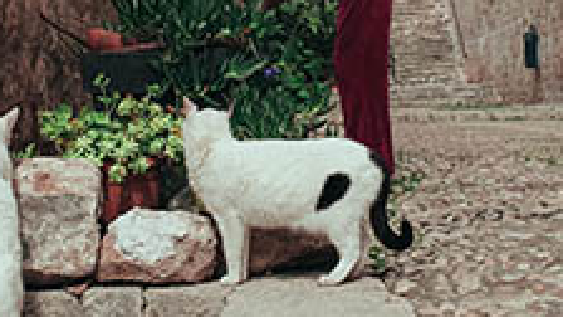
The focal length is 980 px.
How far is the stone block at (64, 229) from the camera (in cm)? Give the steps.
Edge pixels: (56, 157), (67, 284)
True size ≈ 36.3 cm
Size in pixels = √((67 − 56)² + (284 − 157)²) = 127 px
Depth = focal length × true size ÷ size in pixels = 980 × 36.3 ÷ 127 = 280.1 cm
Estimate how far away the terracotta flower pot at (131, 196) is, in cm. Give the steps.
Edge pixels: (102, 195), (160, 195)
True size ≈ 18.4 cm
Size in pixels = 160 − 102 = 58 px
Depth = focal length × true size ÷ size in pixels = 980 × 18.4 ÷ 58 = 310.9 cm
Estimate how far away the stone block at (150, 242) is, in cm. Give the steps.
Edge pixels: (99, 246), (218, 252)
True size ≈ 33.9 cm
Size in pixels = √((218 − 99)² + (252 − 246)²) = 119 px
Depth = focal length × true size ÷ size in pixels = 980 × 33.9 ÷ 119 = 279.2 cm
